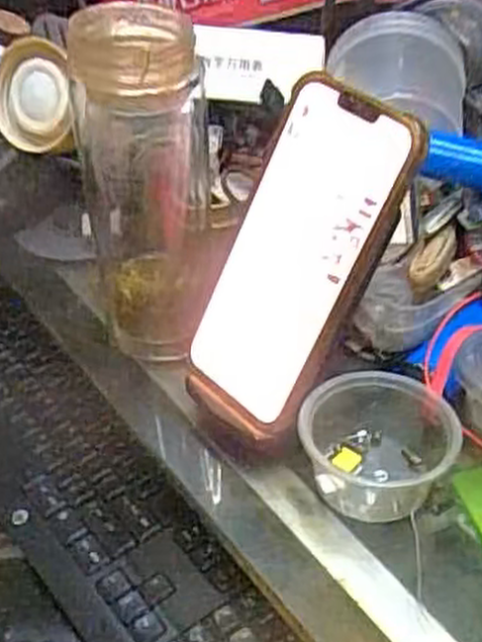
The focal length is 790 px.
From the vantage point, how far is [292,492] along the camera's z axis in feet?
1.297

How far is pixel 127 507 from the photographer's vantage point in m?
0.512

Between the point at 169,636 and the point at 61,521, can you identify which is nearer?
the point at 169,636

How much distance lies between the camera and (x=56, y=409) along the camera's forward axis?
0.583m

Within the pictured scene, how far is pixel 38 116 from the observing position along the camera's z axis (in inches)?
20.44

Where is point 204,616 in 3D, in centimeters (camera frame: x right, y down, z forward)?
(-2.3, 17.5, 45.0)

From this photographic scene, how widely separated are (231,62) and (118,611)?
333 millimetres

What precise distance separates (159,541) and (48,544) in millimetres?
74

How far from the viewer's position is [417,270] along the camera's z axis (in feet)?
1.459

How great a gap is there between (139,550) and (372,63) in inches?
12.95

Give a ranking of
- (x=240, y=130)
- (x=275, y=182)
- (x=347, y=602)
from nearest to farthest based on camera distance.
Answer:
(x=347, y=602)
(x=275, y=182)
(x=240, y=130)

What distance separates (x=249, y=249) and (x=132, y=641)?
0.777ft

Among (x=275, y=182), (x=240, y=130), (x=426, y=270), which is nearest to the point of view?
(x=275, y=182)

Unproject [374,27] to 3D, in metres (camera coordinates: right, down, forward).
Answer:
(0.077, -0.163, 0.479)

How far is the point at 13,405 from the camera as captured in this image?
23.41 inches

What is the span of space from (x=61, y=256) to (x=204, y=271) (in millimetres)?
144

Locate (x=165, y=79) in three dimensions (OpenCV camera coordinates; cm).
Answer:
(-3.2, -10.2, 37.1)

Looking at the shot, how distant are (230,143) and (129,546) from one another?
10.19 inches

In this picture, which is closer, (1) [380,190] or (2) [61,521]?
(1) [380,190]

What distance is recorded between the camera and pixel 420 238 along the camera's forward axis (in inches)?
18.12

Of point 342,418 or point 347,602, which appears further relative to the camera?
point 342,418

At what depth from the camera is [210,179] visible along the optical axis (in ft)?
1.694

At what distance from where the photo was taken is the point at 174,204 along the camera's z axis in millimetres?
474
